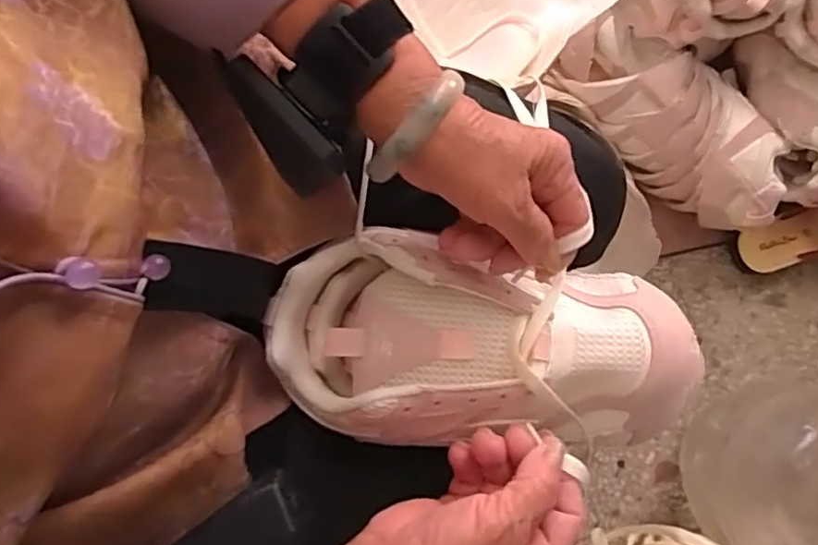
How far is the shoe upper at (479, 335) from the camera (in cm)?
35.4
